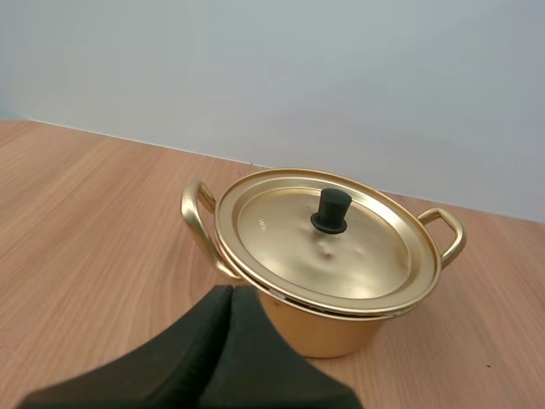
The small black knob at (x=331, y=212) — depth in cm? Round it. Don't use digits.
twenty-five centimetres

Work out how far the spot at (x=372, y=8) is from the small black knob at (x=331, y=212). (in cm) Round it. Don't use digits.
twenty-six centimetres

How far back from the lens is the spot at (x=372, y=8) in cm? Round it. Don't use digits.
thirty-eight centimetres

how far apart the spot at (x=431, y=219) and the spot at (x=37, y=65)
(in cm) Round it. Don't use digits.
forty-seven centimetres

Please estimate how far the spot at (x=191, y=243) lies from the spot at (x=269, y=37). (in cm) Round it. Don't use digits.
twenty-four centimetres

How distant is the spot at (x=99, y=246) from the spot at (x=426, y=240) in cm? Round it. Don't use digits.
twenty-seven centimetres

